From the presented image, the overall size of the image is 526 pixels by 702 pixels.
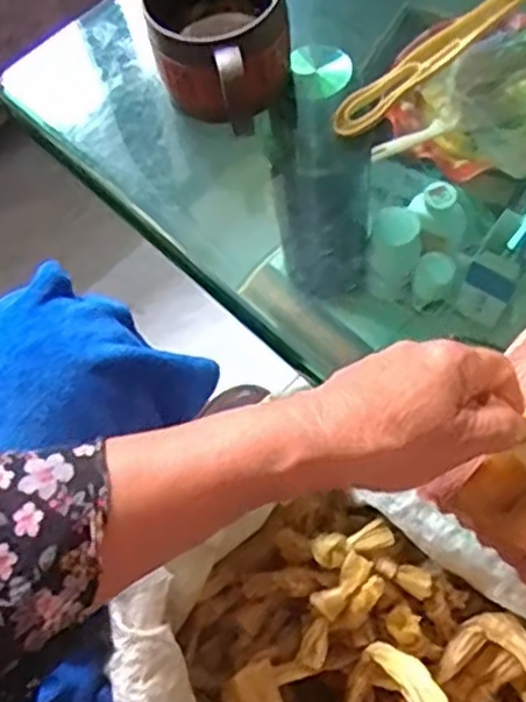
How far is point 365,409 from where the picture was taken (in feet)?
1.043

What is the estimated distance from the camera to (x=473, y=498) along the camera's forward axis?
393mm

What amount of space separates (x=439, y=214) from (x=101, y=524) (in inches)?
20.04

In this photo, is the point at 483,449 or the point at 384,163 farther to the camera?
the point at 384,163

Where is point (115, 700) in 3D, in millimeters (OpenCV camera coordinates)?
(-79, 188, 416)

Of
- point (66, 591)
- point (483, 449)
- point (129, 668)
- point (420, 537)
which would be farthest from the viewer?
point (420, 537)

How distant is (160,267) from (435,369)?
0.714 metres

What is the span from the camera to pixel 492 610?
1.746ft

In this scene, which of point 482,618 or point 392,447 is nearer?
point 392,447

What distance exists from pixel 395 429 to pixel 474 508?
10.7cm

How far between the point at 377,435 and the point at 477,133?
53.3cm

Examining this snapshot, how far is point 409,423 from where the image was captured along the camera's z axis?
31.7 centimetres

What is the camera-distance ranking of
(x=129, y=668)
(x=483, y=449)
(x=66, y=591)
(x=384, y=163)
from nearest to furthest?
(x=66, y=591) < (x=483, y=449) < (x=129, y=668) < (x=384, y=163)

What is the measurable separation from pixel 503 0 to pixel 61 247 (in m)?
0.738

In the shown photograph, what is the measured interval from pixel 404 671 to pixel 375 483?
214mm

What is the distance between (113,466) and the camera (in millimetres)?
305

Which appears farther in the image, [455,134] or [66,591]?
[455,134]

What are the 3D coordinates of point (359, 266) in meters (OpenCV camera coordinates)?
(0.096, -0.085, 0.751)

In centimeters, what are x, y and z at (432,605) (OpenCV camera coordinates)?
(11.6, 17.4, 52.0)

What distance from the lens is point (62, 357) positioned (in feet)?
1.396

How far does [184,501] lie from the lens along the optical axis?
0.981 feet

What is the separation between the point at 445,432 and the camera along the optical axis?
324 millimetres

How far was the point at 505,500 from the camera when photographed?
0.384 metres
